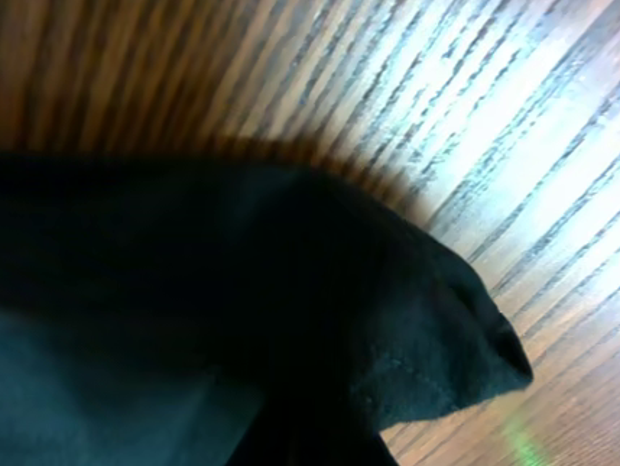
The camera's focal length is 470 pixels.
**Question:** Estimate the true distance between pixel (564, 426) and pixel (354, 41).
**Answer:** 0.144 meters.

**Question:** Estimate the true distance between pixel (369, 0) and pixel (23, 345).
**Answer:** 0.076 meters.

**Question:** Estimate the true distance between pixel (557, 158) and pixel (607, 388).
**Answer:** 0.093 meters.

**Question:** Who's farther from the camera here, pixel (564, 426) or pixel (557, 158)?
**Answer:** Pixel (564, 426).

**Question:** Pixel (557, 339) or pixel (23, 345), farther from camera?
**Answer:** Pixel (557, 339).

